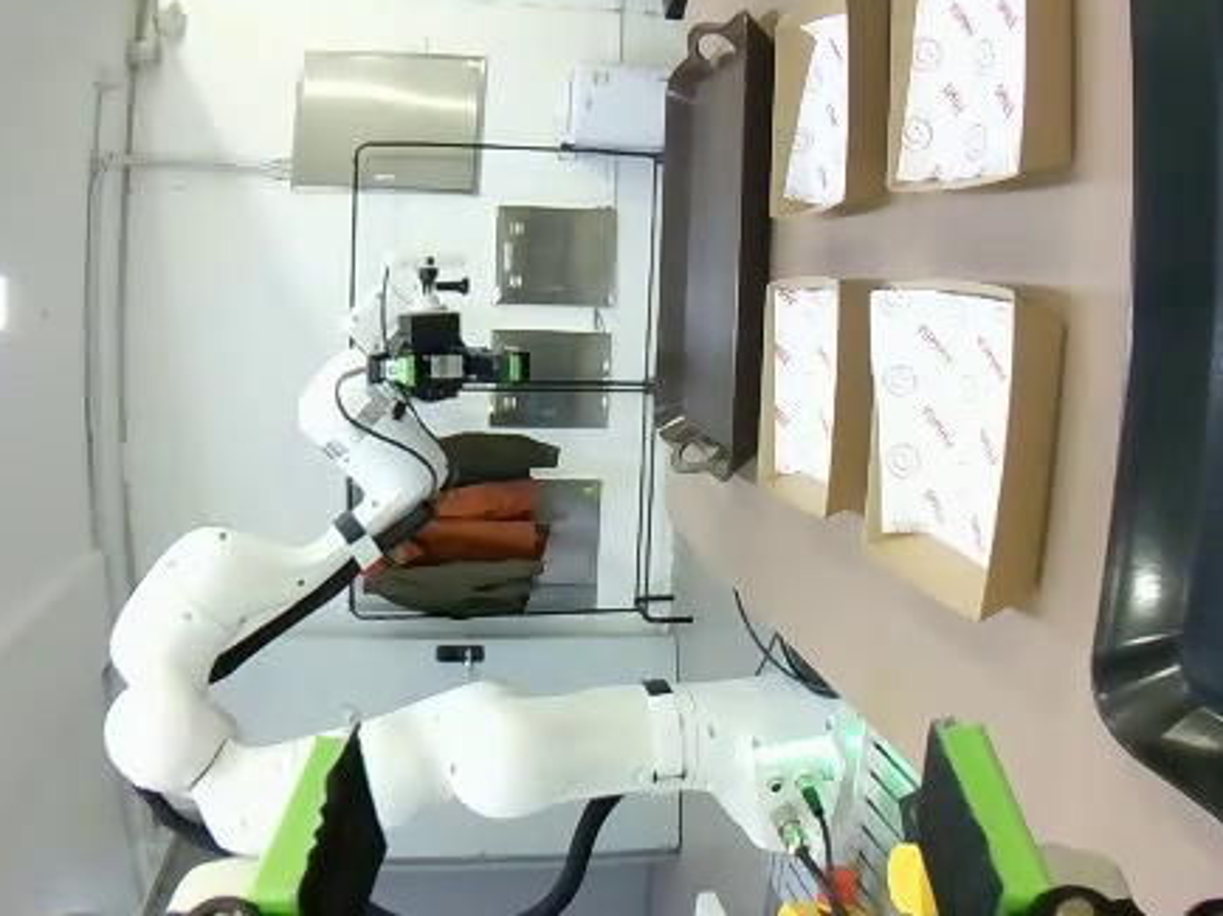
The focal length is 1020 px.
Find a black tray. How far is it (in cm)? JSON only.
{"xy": [728, 345], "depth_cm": 88.7}
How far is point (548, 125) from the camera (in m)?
4.143
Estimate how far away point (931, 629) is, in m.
0.530
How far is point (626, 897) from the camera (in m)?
4.729
